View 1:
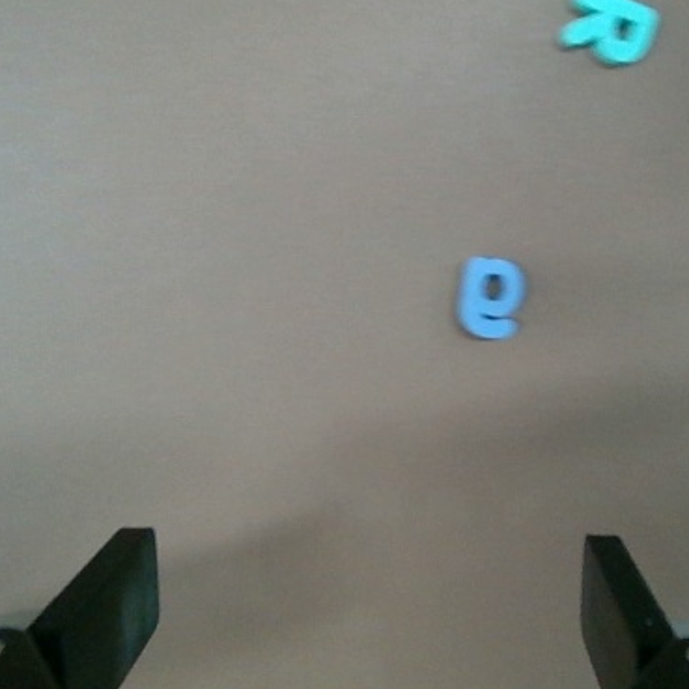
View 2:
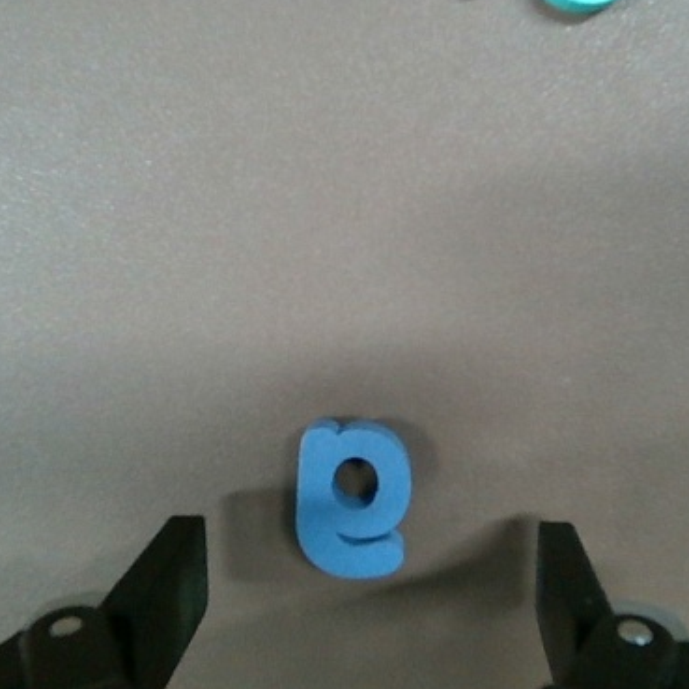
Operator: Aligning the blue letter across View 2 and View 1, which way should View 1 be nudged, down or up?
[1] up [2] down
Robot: [2]
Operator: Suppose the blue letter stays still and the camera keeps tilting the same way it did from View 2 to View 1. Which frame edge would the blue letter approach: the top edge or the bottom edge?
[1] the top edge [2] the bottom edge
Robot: [1]
